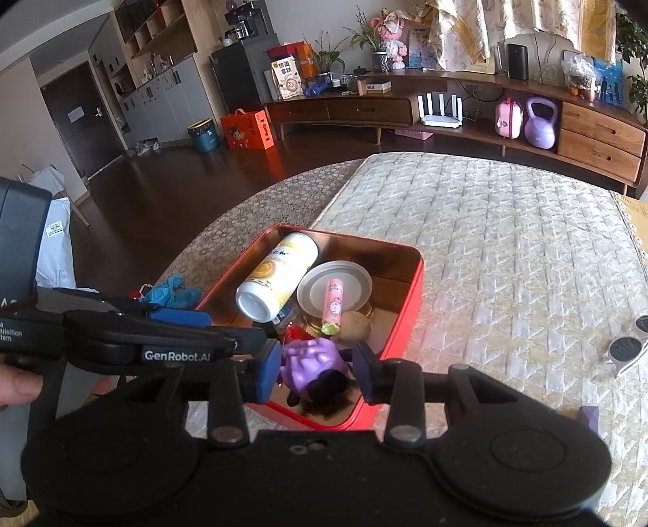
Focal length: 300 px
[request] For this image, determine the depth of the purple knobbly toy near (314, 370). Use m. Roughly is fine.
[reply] Looks like 0.22 m.
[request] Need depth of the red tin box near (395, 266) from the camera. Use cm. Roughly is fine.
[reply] The camera is 30 cm from the red tin box near (395, 266).
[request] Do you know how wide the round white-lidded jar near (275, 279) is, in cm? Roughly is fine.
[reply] That'd be about 4 cm.
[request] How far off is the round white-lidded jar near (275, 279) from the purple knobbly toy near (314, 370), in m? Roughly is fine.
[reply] They're about 0.10 m apart.
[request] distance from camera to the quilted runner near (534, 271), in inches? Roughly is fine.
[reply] Looks like 11 in.
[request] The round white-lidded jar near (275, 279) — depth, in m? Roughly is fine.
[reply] The round white-lidded jar near (275, 279) sits about 0.28 m away.
